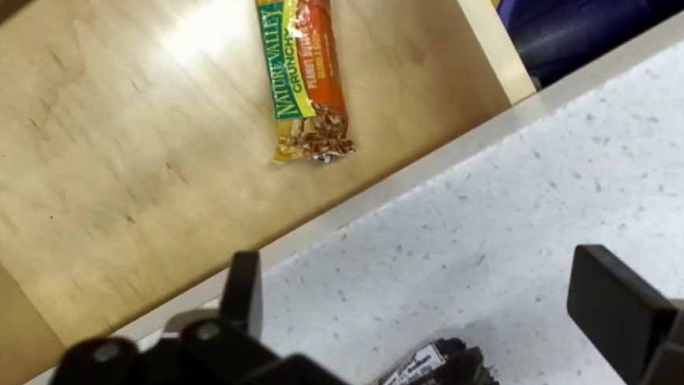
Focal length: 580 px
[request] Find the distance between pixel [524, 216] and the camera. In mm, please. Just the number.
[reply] 219
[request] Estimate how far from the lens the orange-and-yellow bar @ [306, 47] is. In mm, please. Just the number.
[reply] 328
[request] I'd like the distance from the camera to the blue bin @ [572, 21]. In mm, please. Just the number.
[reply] 949
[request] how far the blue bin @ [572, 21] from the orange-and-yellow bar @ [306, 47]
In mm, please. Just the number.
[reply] 755
